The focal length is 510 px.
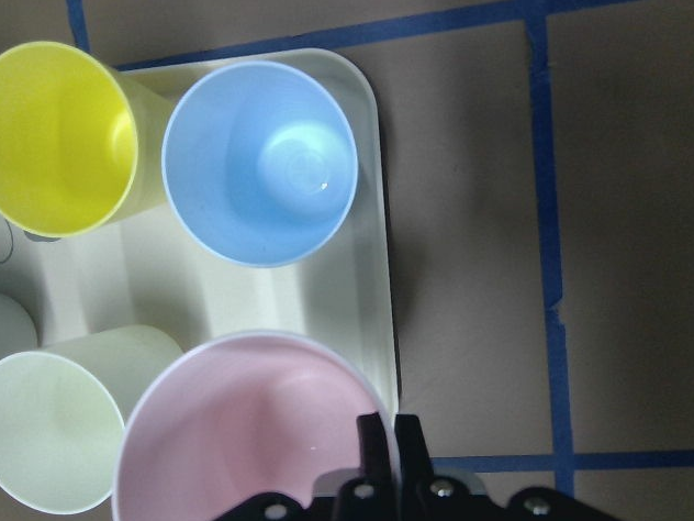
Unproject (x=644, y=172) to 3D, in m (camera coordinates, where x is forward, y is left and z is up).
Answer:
(0.251, -0.147, 0.044)

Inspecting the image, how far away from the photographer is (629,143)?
0.821ft

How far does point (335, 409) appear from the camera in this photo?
21.4 centimetres

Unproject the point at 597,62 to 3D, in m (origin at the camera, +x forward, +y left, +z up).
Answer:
(0.247, -0.122, 0.096)

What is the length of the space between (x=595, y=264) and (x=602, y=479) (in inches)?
4.71

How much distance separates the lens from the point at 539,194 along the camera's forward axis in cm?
26.0

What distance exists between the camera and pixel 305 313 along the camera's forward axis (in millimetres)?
284

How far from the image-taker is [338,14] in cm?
26.1

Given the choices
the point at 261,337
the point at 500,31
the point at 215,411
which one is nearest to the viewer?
the point at 261,337

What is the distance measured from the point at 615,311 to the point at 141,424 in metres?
0.229

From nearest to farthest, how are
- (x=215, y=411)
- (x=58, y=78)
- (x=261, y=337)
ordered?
(x=261, y=337) < (x=215, y=411) < (x=58, y=78)

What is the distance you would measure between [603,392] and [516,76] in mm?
171

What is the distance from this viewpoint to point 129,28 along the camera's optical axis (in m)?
0.278

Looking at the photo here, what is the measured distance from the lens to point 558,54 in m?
0.249

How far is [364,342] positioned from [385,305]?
2.5 cm

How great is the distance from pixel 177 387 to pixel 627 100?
0.240 m

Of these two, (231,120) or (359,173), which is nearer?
(231,120)

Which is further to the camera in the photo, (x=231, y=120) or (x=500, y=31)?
(x=500, y=31)

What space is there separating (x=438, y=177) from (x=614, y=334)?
123 mm

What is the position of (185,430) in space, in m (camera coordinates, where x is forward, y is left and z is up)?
(0.181, 0.058, -0.060)

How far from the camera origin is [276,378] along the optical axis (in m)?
0.212

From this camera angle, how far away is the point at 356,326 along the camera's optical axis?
28.1cm

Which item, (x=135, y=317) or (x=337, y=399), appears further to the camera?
(x=135, y=317)
